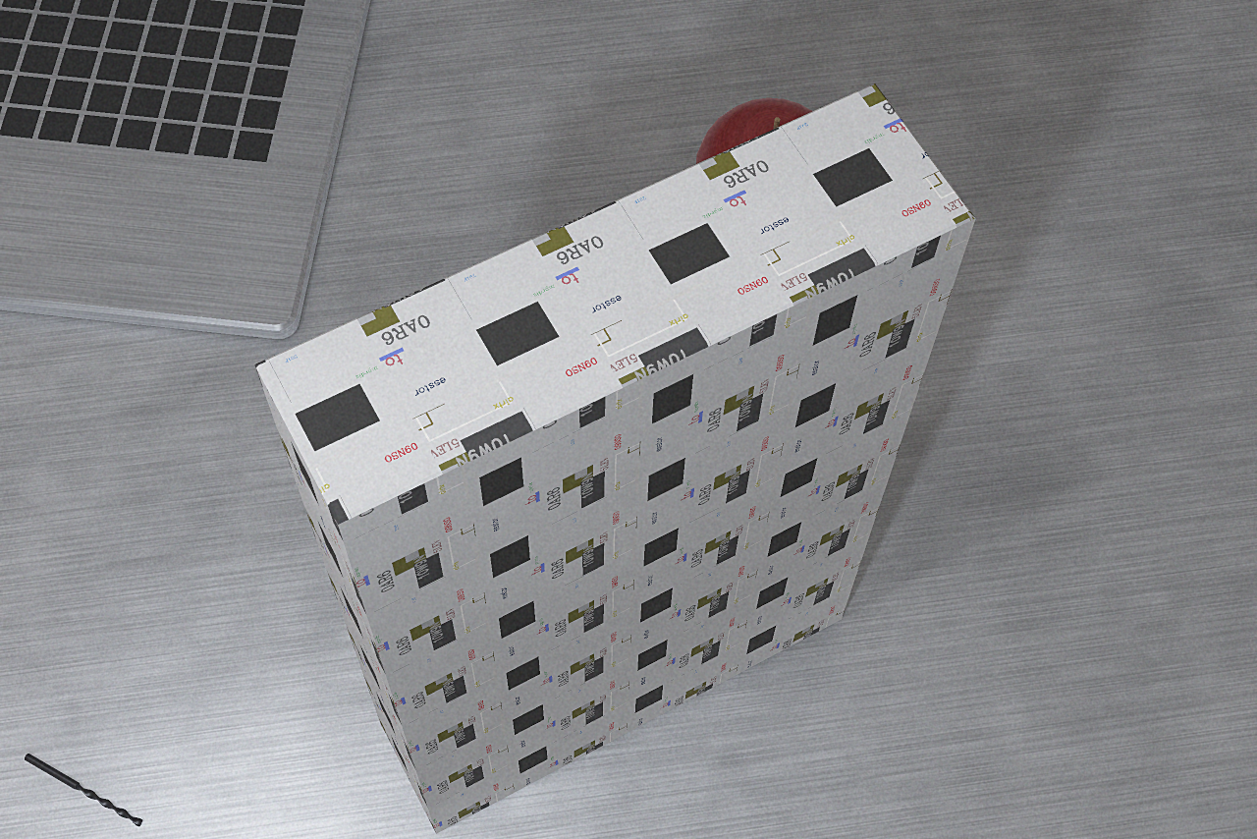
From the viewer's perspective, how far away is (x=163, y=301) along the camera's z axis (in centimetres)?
84.4

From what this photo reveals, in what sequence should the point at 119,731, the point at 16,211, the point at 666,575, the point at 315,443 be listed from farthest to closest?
the point at 16,211, the point at 119,731, the point at 666,575, the point at 315,443

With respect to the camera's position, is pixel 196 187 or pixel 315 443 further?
pixel 196 187

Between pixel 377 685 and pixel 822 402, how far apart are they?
0.636 feet

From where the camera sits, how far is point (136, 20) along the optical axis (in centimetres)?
91.6

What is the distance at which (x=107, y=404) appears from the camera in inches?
32.79

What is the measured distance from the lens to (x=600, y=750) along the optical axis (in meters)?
0.764

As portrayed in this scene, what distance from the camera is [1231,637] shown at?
790 millimetres

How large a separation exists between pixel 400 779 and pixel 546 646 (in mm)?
164

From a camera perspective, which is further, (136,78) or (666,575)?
(136,78)

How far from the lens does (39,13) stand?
0.917 meters

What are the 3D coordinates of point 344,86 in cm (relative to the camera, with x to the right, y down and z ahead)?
(-13.9, -16.3, 90.0)

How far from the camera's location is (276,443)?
825mm

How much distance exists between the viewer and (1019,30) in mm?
936

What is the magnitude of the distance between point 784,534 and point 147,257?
0.362 meters

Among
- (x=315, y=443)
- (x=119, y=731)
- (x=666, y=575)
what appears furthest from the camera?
(x=119, y=731)

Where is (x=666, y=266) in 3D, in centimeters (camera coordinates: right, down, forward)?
(1.0, -4.1, 50.0)

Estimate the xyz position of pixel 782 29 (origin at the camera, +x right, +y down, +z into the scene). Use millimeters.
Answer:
(78, -198, 934)

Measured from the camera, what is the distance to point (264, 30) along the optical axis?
35.98 inches

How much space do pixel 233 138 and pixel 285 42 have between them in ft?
0.197

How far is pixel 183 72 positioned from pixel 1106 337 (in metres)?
0.462

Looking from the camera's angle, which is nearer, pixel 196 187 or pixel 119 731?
pixel 119 731

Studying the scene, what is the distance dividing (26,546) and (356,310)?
18.1 cm
